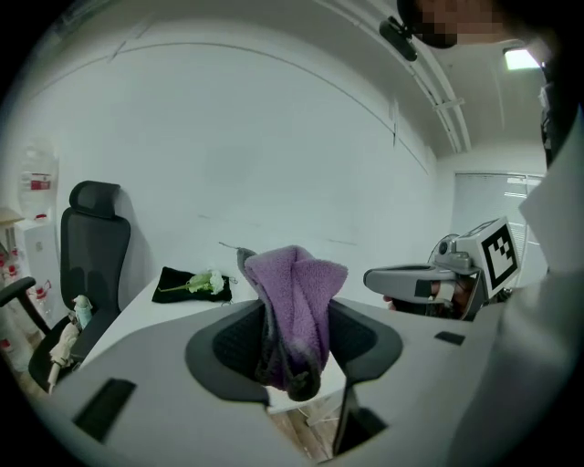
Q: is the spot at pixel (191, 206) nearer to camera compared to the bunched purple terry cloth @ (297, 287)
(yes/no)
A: No
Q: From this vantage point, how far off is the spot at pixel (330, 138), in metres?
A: 0.739 m
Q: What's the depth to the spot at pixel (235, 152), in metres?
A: 0.584 m
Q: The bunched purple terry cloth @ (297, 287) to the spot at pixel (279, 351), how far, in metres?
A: 0.053 m
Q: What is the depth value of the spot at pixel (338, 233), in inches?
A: 34.1 in
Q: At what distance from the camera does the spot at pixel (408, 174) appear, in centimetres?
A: 108.6 cm
